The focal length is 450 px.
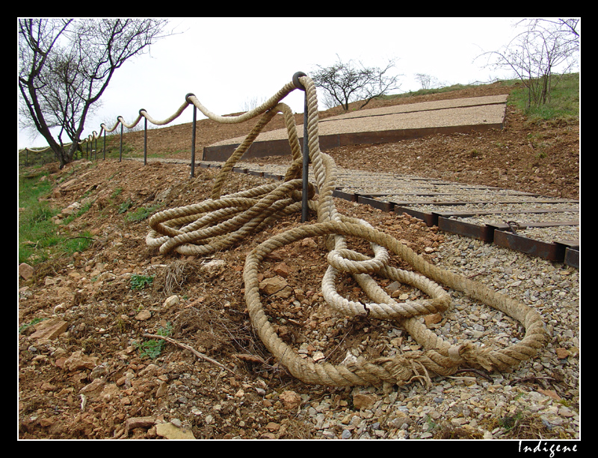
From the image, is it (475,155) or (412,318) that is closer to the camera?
(412,318)

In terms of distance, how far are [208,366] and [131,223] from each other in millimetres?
2986

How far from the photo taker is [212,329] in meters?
2.21

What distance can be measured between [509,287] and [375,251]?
2.26ft

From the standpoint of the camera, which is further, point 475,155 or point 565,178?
point 475,155

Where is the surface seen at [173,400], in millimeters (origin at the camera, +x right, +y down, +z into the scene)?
(-504, 688, 1790)

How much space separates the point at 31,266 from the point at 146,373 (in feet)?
8.79

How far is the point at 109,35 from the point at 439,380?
1396 cm

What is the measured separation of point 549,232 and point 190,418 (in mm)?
2087

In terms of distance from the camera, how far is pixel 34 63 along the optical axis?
11.6 meters

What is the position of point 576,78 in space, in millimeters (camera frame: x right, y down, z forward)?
(7593, -4128, 12234)

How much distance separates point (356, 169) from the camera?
23.7 feet

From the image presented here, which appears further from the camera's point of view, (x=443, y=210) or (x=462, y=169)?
(x=462, y=169)

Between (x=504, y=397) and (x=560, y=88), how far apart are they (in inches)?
433

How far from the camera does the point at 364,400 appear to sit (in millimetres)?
1812

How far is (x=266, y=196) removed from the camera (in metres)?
3.18

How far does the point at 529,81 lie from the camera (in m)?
9.74

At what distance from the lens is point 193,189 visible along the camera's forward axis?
15.6 ft

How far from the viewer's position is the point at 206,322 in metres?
2.25

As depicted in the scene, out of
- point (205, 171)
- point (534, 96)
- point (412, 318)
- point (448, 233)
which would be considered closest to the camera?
point (412, 318)

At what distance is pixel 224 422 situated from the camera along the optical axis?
5.76ft

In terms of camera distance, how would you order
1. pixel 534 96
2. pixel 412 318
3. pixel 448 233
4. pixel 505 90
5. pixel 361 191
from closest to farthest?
pixel 412 318
pixel 448 233
pixel 361 191
pixel 534 96
pixel 505 90

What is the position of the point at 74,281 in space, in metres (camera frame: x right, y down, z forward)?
(-1.69, 0.39, 3.37)
